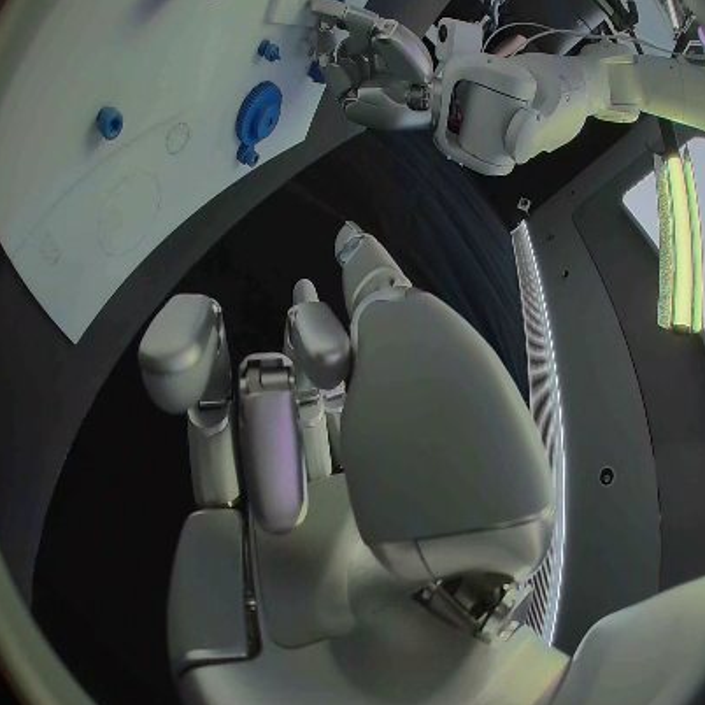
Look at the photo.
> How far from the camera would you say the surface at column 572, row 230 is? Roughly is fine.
61 in, roughly.
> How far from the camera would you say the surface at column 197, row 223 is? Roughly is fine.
9 in, roughly.
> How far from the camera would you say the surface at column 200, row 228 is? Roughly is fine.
10 in, roughly.
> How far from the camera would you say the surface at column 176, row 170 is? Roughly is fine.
6 in, roughly.
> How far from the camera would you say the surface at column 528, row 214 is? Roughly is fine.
90 in, roughly.
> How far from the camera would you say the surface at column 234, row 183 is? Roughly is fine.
10 in, roughly.
